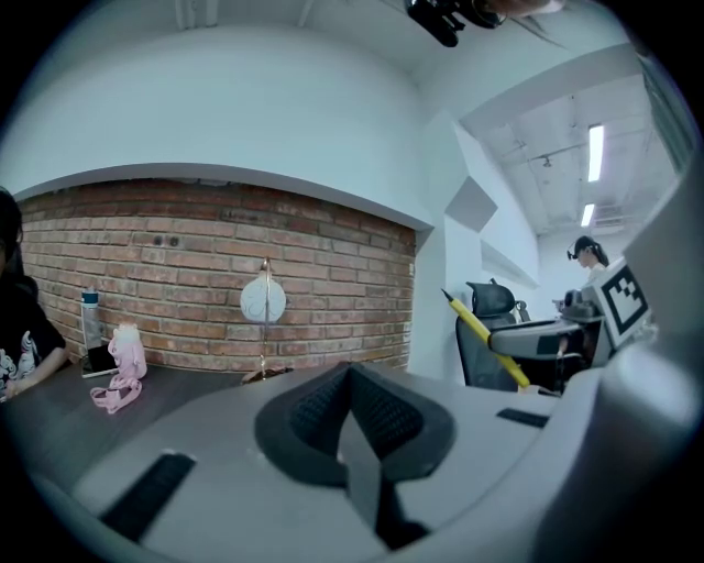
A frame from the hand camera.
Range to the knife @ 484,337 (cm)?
Approximately 16.4 cm.
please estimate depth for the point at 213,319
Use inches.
Maybe 18.1 in.
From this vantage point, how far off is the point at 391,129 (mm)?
It's about 672 mm away.
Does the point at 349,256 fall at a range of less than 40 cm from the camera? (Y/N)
N
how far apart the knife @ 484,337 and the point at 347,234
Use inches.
Roughly 24.4 in in a straight line.
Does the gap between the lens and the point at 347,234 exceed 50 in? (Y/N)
N
